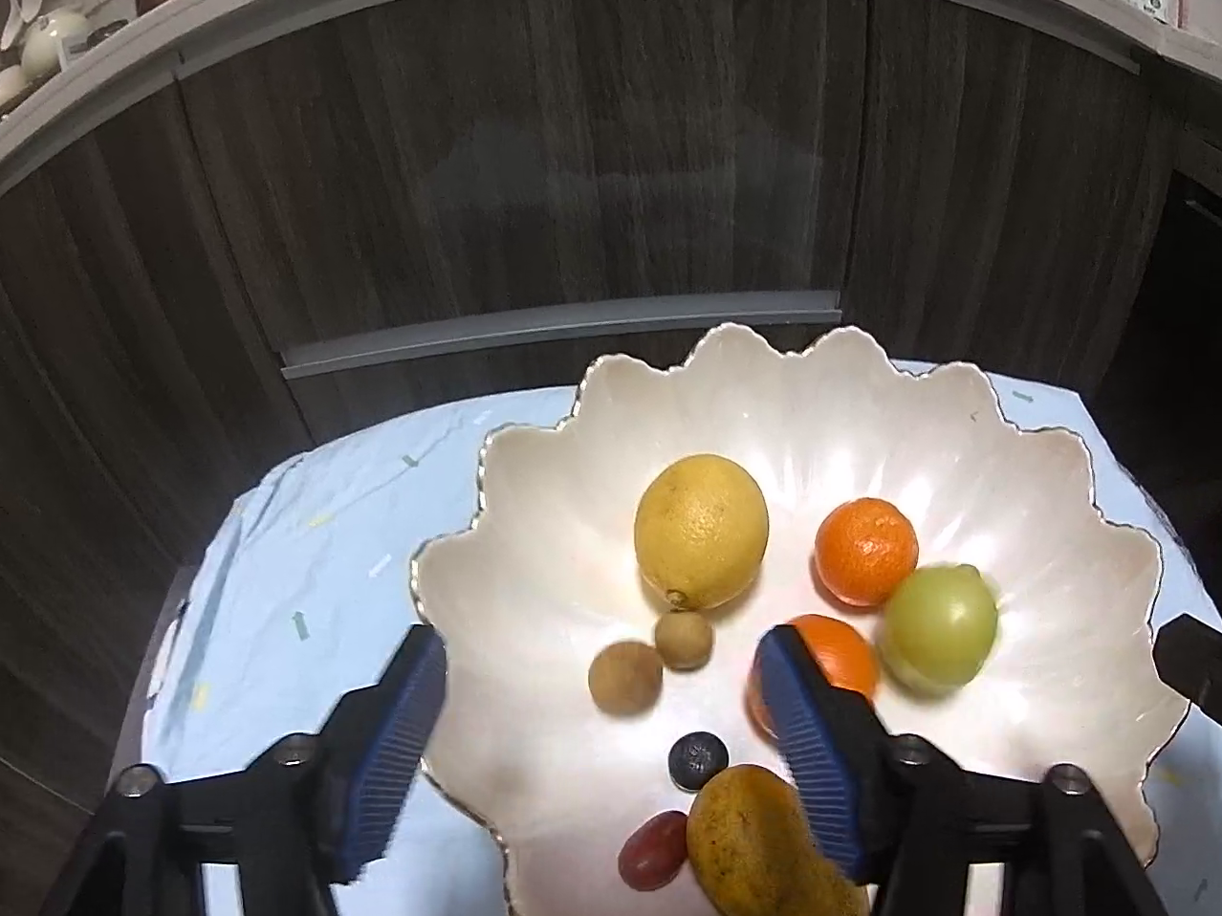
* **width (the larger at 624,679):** 1 inch
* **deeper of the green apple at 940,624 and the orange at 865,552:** the orange
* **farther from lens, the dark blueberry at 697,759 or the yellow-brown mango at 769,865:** the dark blueberry
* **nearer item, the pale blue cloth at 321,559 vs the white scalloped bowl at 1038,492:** the white scalloped bowl
